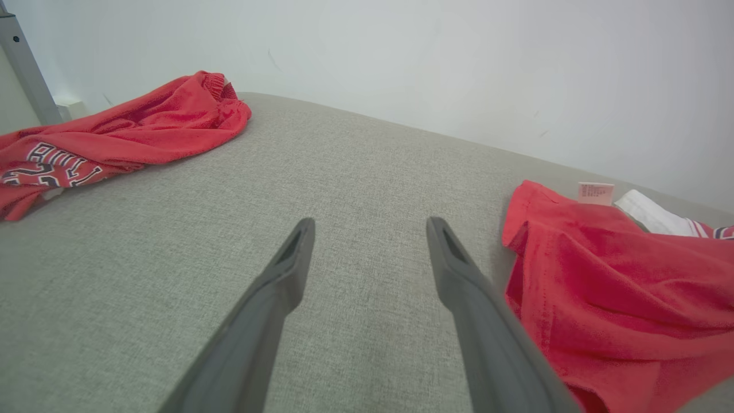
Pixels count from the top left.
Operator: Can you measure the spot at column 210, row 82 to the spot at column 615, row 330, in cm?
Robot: It comes to 43 centimeters.
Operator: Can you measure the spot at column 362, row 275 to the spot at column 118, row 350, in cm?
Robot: It comes to 14 centimeters.
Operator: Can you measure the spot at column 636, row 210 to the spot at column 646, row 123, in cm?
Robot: It comes to 38 centimeters.
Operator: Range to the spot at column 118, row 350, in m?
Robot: Its depth is about 0.14 meters.
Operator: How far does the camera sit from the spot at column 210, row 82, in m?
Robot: The camera is 0.32 meters from the spot at column 210, row 82.
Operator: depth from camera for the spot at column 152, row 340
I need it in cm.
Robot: 15 centimeters, roughly.
